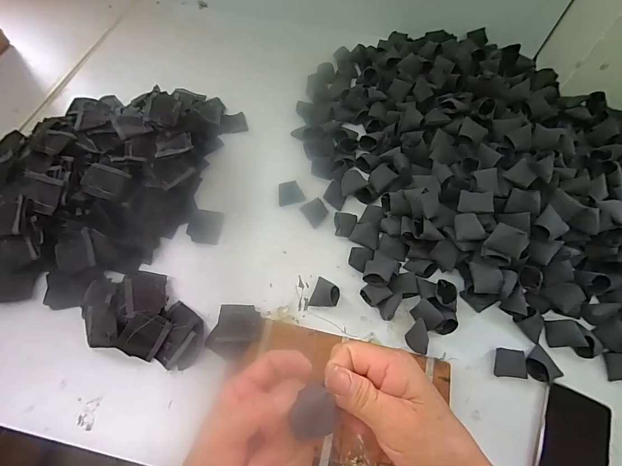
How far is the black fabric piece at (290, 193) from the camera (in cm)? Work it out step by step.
Opposite edges: (278, 202), (305, 197)
True size ≈ 4.4 cm
Size in pixels = √((305 − 278)² + (202 − 197)²) = 27 px
Focal length ≈ 340 px
Depth = focal length × true size / size in pixels = 340 × 4.4 / 27 = 55.4 cm
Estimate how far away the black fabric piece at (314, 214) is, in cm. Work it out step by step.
Opposite edges: (303, 204), (319, 225)
True size ≈ 4.1 cm
Size in pixels = √((319 − 303)² + (225 − 204)²) = 26 px
Depth = focal length × true size / size in pixels = 340 × 4.1 / 26 = 53.6 cm
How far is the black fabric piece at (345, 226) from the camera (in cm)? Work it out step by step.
Opposite edges: (345, 212), (345, 237)
True size ≈ 3.9 cm
Size in pixels = 237 − 212 = 25 px
Depth = focal length × true size / size in pixels = 340 × 3.9 / 25 = 53.0 cm
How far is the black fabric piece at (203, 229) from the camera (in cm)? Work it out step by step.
Opposite edges: (208, 210), (200, 244)
True size ≈ 5.3 cm
Size in pixels = √((208 − 200)² + (244 − 210)²) = 35 px
Depth = focal length × true size / size in pixels = 340 × 5.3 / 35 = 51.5 cm
